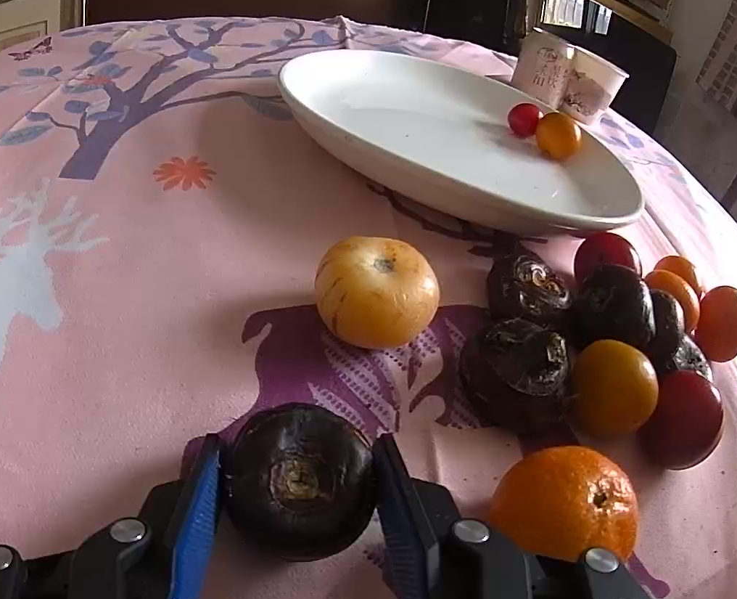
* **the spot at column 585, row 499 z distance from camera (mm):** 95
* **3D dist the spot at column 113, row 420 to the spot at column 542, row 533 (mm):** 127
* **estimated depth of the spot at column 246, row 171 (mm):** 224
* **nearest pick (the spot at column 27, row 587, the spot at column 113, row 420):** spot at column 27, row 587
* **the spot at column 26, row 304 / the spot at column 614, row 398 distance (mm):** 222
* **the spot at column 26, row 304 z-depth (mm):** 135
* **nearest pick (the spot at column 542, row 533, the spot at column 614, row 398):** spot at column 542, row 533
